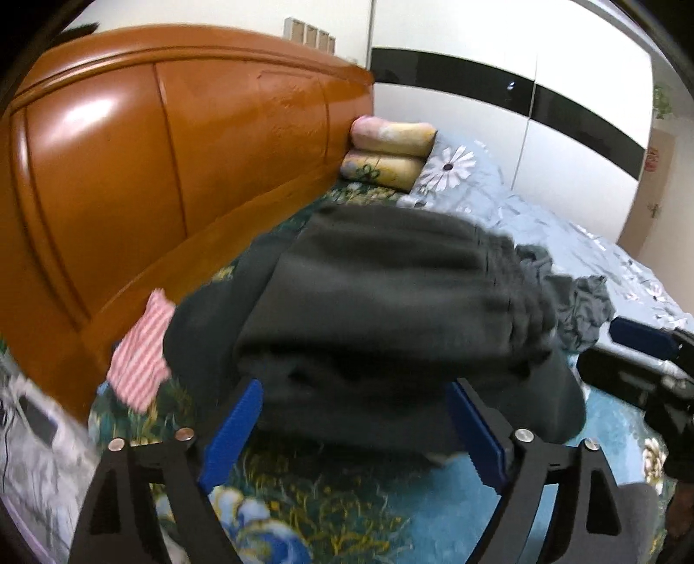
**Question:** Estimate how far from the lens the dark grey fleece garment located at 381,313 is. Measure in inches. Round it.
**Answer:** 6 in

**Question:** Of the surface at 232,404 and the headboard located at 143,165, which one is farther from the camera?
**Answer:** the headboard located at 143,165

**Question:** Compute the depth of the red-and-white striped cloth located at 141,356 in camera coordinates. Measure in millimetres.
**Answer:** 329 mm

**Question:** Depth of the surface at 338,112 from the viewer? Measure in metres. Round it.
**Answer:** 0.80 m

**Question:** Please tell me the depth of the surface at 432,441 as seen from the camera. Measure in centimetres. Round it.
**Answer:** 19 cm

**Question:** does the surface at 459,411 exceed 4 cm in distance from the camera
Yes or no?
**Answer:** yes

